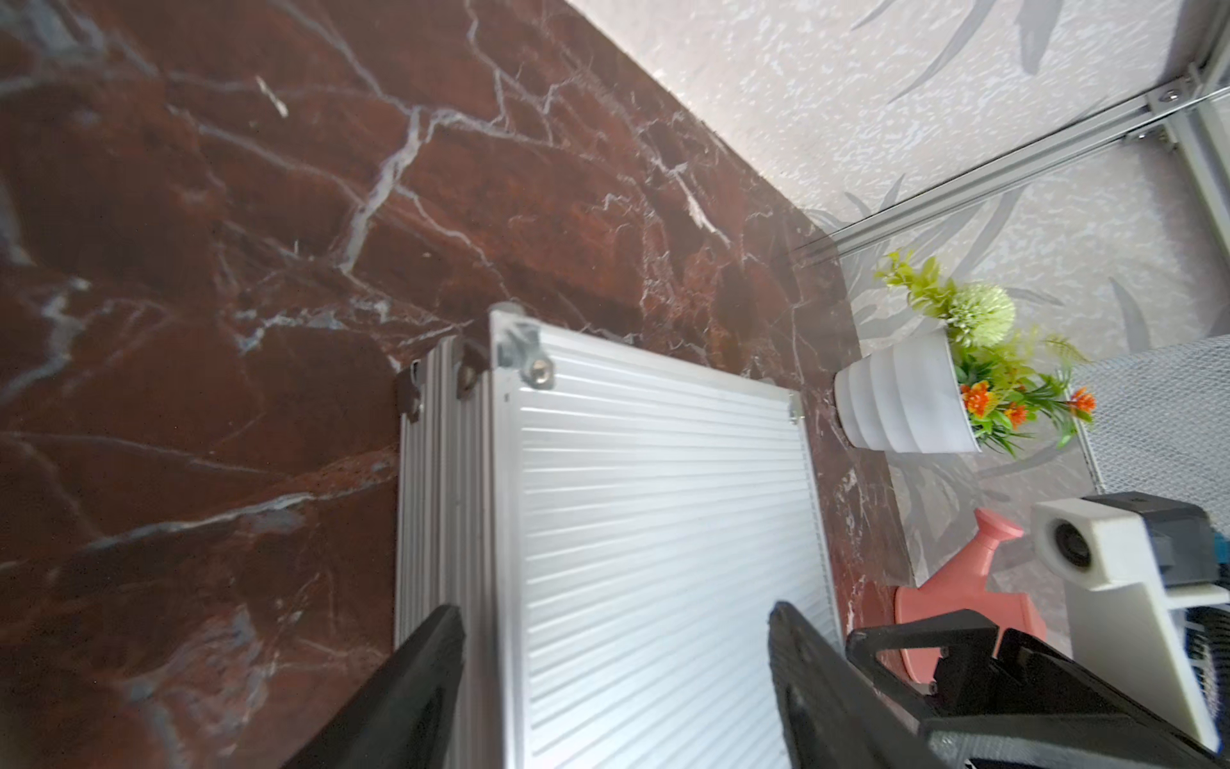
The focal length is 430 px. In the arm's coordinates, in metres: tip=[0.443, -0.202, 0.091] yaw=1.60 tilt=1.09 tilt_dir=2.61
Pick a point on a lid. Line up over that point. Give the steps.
Lid: at (667, 532)
Where the gripper would land: (555, 619)
Gap right in the image ≈ 0.045 m
Gap up in the image ≈ 0.021 m
Image right, in the arm's axes = (cos(yaw), sin(yaw)) = (cos(1.60), sin(1.60)) = (-0.029, 1.000)
Image up, in the arm's axes = (-sin(yaw), cos(yaw)) = (-1.000, -0.029)
Move = gap right × image right + gap up × image up = 0.045 × (-0.029, 1.000) + 0.021 × (-1.000, -0.029) = (-0.022, 0.044) m
Goal = tip + move = (0.443, -0.202) + (-0.022, 0.044) = (0.421, -0.158) m
Distance to move = √((-0.022)² + 0.044²) = 0.049 m
Lined up before the move (within 0.02 m)? 0.049 ≥ 0.02, so no
